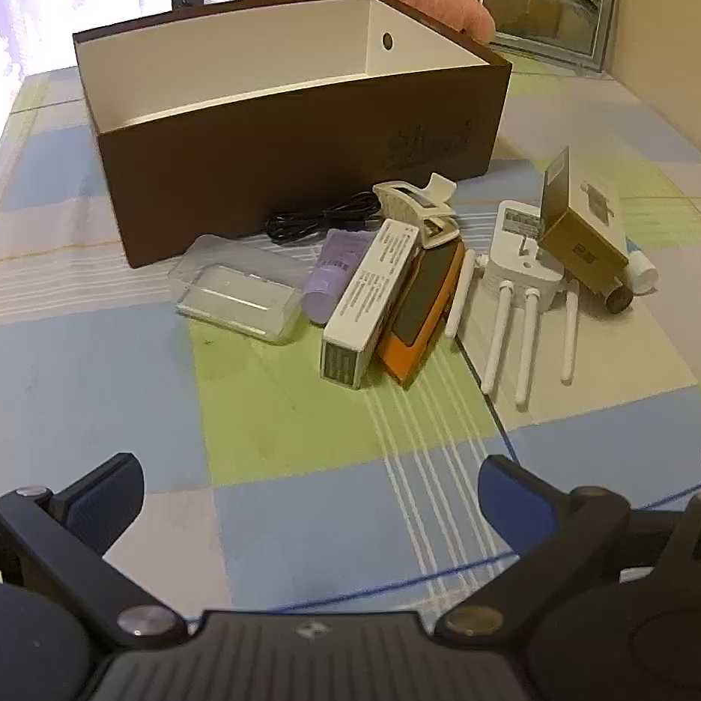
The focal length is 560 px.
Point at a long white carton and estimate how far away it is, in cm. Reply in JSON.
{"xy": [368, 305], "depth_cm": 34.2}
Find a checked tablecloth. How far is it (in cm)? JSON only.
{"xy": [87, 373], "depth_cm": 34.6}
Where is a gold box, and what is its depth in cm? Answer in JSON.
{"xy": [582, 231], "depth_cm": 33.8}
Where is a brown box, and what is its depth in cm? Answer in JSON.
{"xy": [296, 147], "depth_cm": 39.7}
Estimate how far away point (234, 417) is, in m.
0.331
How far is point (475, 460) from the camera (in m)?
0.313
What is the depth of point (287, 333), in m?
0.375
